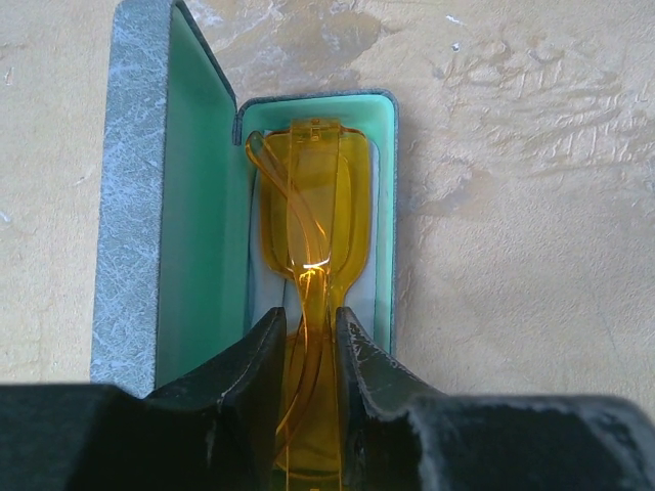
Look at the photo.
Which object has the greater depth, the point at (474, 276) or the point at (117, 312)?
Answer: the point at (474, 276)
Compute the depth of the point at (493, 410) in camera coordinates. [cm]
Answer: around 3.4 cm
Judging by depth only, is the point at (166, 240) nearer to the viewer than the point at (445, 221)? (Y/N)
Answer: Y
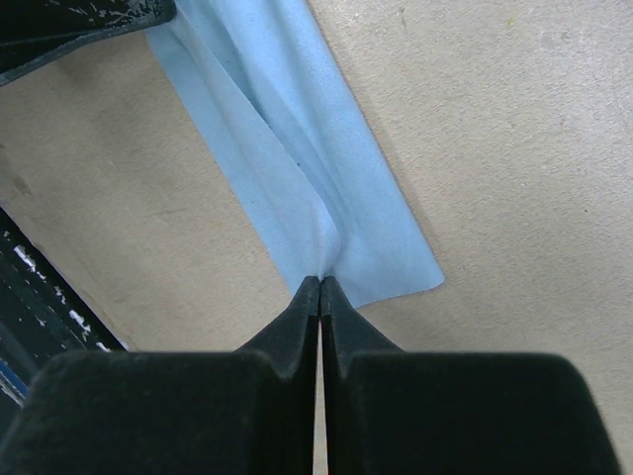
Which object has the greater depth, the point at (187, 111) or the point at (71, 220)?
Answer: the point at (71, 220)
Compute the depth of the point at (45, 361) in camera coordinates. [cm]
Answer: around 19.6 cm
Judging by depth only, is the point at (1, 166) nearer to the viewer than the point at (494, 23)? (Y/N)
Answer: N
